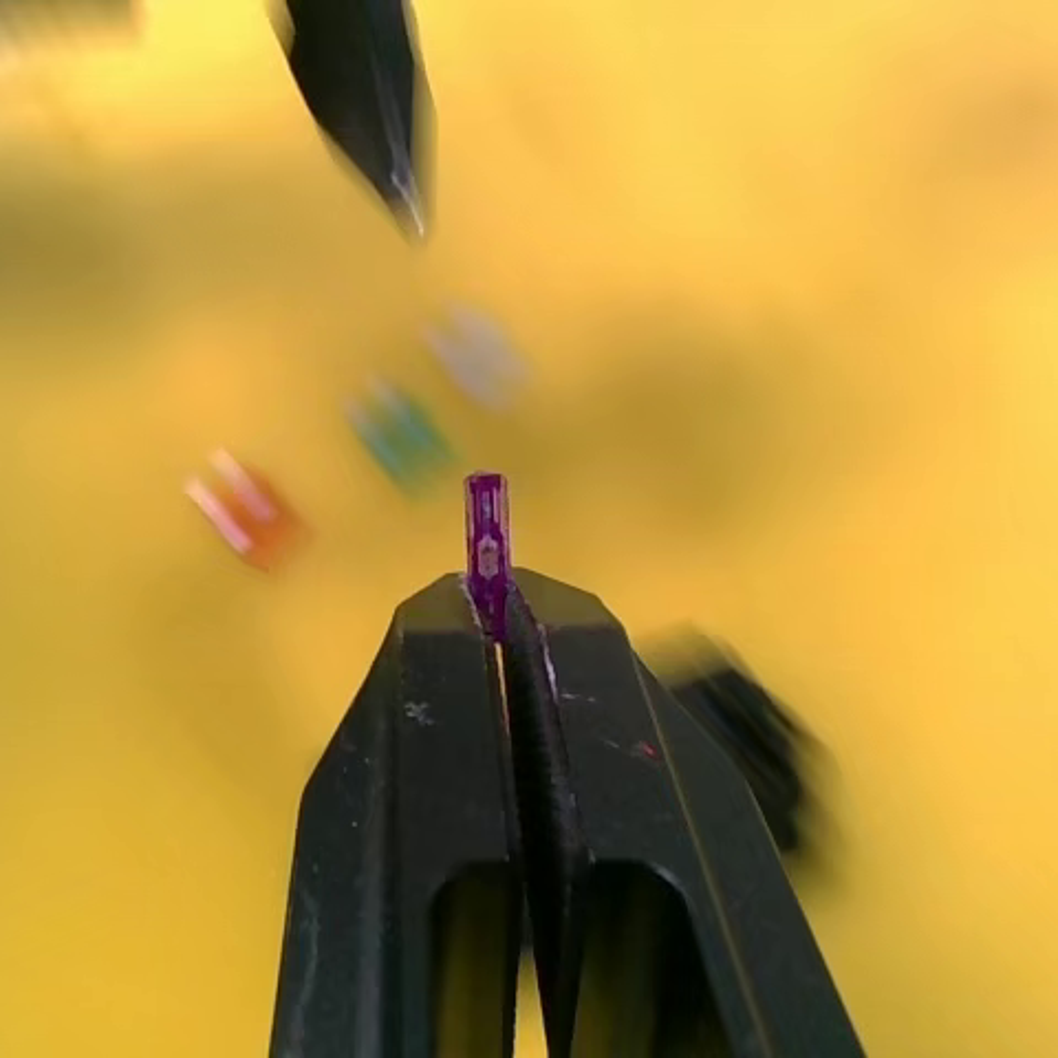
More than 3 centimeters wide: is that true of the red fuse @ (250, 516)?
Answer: no
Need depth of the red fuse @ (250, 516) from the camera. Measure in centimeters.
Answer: Depth: 22.7 centimeters.
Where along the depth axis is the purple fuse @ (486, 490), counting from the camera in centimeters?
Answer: Around 9.8 centimeters.
